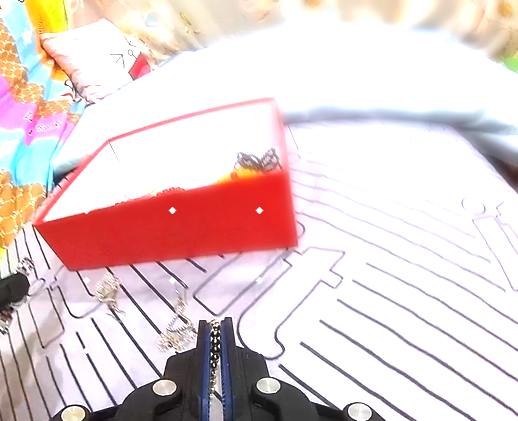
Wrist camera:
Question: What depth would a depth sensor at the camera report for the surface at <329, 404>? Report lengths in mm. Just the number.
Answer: 126

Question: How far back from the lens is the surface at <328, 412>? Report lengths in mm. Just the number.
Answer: 66

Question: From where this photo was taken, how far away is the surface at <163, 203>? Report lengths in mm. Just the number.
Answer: 193

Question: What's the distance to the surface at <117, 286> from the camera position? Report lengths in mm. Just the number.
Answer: 220

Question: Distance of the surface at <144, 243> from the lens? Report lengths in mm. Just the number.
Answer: 220

